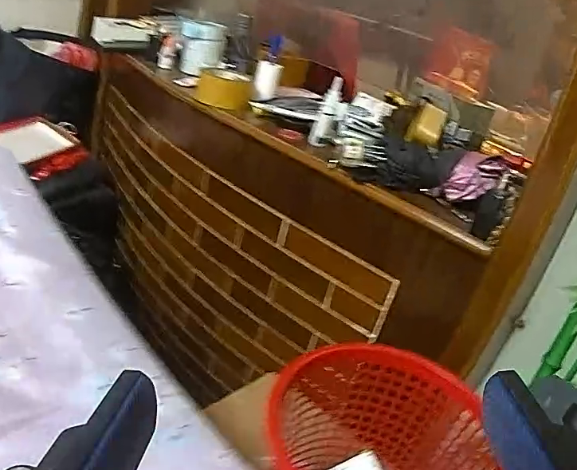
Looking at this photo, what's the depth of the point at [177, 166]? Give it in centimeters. 97.1 cm
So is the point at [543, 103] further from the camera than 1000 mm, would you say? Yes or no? no
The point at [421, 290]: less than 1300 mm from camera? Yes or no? yes
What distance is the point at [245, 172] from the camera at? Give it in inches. 32.8 in
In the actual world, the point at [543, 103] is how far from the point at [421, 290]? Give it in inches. 13.1 in
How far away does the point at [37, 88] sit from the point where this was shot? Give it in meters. 1.204 m
